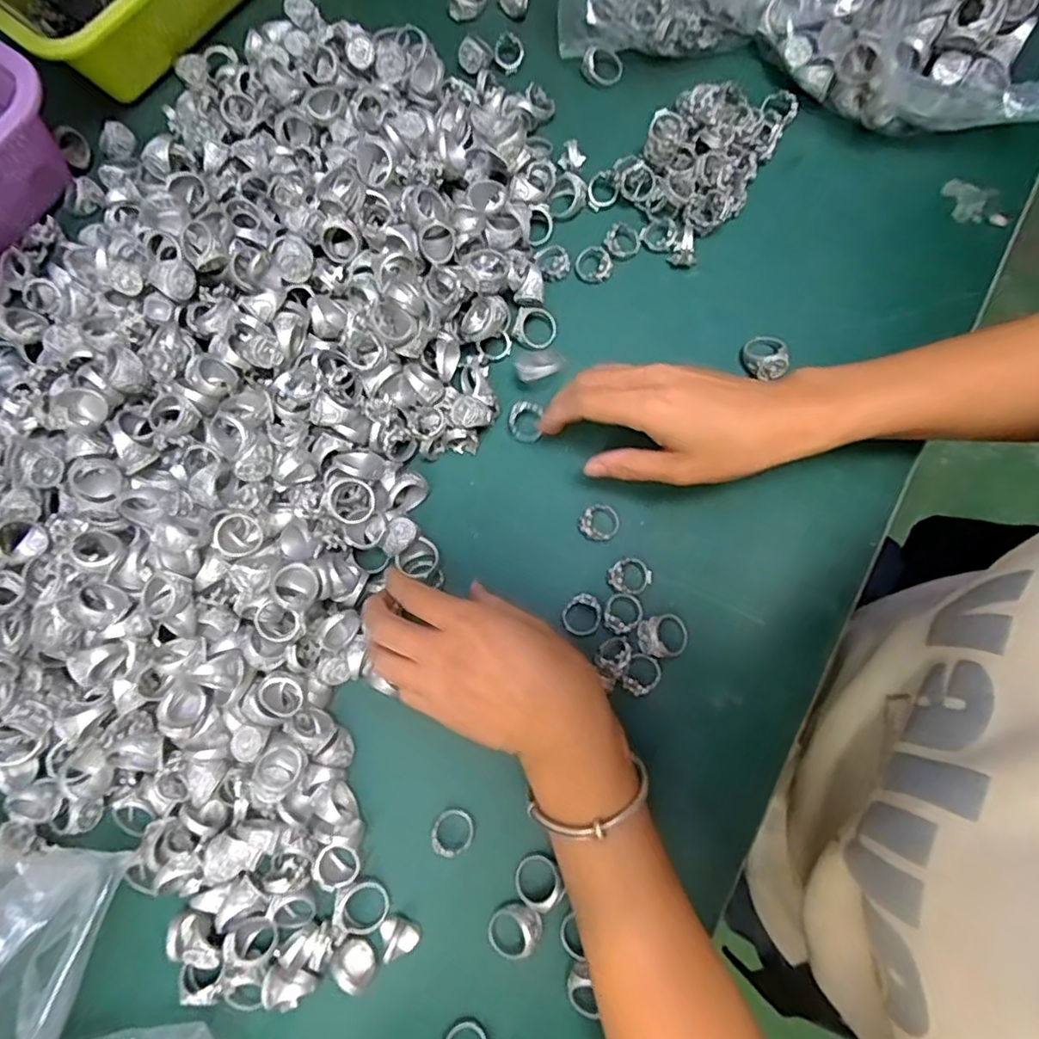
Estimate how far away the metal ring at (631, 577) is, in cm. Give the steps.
Edges: (606, 576), (652, 576)
Real span ≈ 2.8 cm
Apparent span = 652 − 606 = 46 px
Focal length ≈ 630 px
Depth = focal length × real span / apparent span = 630 × 2.8 / 46 = 38.3 cm
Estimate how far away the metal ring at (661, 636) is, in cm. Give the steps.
Edges: (635, 636), (688, 636)
Real span ≈ 3.1 cm
Apparent span = 688 − 635 = 53 px
Depth = focal length × real span / apparent span = 630 × 3.1 / 53 = 36.8 cm
